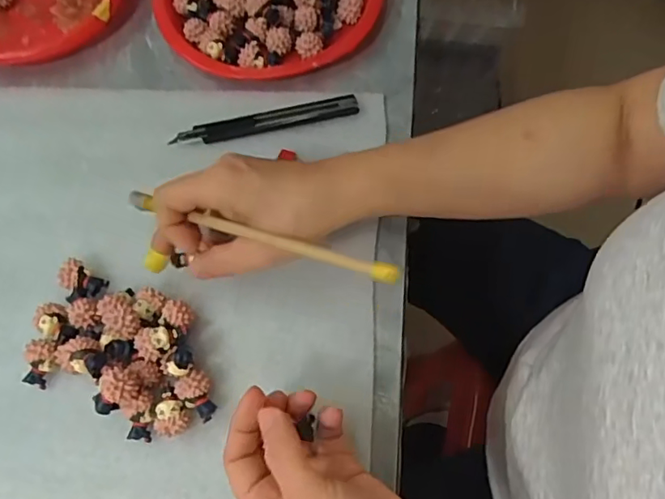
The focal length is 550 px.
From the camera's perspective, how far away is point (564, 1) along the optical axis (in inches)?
55.18

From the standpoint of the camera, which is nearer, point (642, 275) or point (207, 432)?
point (642, 275)

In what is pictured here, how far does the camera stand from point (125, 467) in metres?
0.325

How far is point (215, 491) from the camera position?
1.045 feet

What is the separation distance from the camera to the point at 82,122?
418mm

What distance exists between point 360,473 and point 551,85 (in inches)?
61.71

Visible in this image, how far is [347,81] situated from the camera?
1.388ft

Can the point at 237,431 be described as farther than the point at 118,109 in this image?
No

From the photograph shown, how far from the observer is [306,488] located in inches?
9.74

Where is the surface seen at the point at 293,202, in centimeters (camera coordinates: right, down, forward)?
(-2.2, -2.6, 30.8)

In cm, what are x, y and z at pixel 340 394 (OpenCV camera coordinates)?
(0.5, 9.0, 33.8)

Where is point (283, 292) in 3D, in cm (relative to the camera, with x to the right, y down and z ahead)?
(-3.2, 2.8, 36.0)

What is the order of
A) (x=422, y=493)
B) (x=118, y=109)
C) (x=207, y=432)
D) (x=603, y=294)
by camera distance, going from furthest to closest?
(x=422, y=493)
(x=118, y=109)
(x=207, y=432)
(x=603, y=294)

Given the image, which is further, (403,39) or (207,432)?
(403,39)

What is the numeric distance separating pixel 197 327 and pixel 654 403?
257mm

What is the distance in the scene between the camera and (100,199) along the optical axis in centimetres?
39.5

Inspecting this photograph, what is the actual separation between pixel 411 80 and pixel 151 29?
217 millimetres

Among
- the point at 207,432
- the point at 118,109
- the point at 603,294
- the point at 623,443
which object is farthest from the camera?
the point at 118,109

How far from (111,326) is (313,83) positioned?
0.756 feet

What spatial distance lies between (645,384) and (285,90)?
30.8cm

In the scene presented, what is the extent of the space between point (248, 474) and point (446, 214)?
0.197 meters

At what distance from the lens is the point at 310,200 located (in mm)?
310

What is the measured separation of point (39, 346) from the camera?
0.338m
